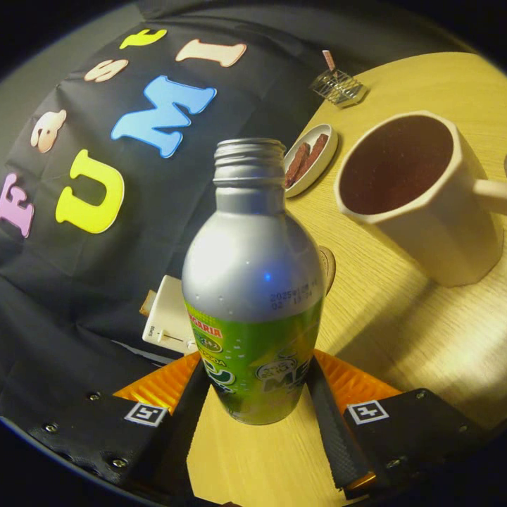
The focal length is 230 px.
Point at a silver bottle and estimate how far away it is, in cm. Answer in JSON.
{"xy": [251, 282], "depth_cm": 8.0}
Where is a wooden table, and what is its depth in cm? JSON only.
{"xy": [434, 338], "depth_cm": 13.8}
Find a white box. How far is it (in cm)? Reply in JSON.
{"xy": [168, 318], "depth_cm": 46.1}
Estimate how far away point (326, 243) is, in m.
0.335
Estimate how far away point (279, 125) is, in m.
0.671
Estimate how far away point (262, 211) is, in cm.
8.6
